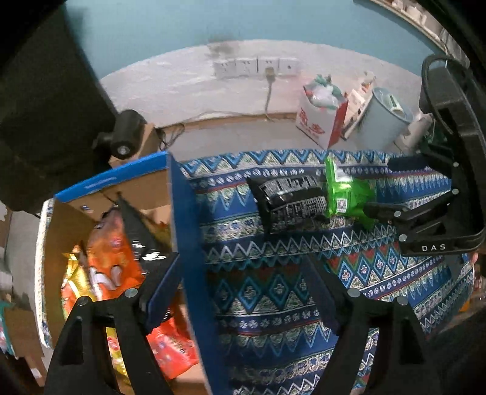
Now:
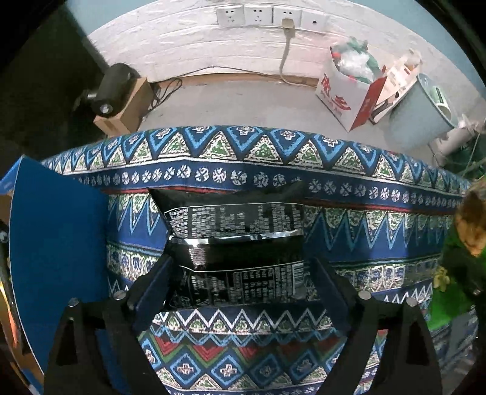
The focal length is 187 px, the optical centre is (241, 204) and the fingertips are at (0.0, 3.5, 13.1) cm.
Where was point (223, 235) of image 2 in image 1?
[293, 188]
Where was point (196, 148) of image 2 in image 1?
[260, 161]
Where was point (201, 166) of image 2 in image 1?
[265, 169]
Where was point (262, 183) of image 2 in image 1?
[294, 173]
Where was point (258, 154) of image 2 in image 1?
[290, 161]
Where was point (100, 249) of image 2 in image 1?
[198, 228]
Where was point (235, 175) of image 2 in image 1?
[281, 171]
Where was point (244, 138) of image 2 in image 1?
[281, 154]
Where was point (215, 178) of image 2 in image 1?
[272, 174]
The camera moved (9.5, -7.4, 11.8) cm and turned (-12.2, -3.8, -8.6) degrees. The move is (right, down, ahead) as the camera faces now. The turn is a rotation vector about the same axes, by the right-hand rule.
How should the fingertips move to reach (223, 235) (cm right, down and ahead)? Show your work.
Same point in image 1: (293, 188)
Lens distortion: small
Without the rotation = (293, 188) rotated by (12.2, 3.8, 8.6) degrees = (314, 155)
Disparity in x = 314 − 223 = 91 px
Pixels from centre = 314 − 241 = 73 px
Depth = (focal length × move right − pixels from centre × move ahead) / disparity = (187 × 9.5 − 73 × 11.8) / 91 = (1776.5 − 861.4) / 91 = 915.1 / 91 = 10.1 cm
Right of the camera = (x − centre x) × depth / focal length = (223 − 241) × 10.1 / 187 = -1.0 cm
Down from the camera = (y − centre y) × depth / focal length = (235 − 204) × 10.1 / 187 = 1.7 cm
Offset = (right, down, depth) − fingertips = (-1.0, 1.7, 10.1) − (0.0, 3.5, 13.1) = (-1.0, -1.8, -3.0) cm
Between the fingers? no
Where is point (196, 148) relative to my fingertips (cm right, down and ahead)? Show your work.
Same point in image 1: (260, 161)
Lens distortion: small
Without the rotation = (260, 161) rotated by (12.2, 3.8, 8.6) degrees = (284, 120)
Disparity in x = 284 − 196 = 88 px
Pixels from centre = 284 − 241 = 43 px
Depth = (focal length × move right − pixels from centre × move ahead) / disparity = (187 × 9.5 − 43 × 11.8) / 88 = (1776.5 − 507.4) / 88 = 1269.1 / 88 = 14.4 cm
Right of the camera ≈ -3.7 cm
Down from the camera ≈ -4.6 cm
Offset = (right, down, depth) − fingertips = (-3.7, -4.6, 14.4) − (0.0, 3.5, 13.1) = (-3.7, -8.1, 1.3) cm
Between the fingers? no
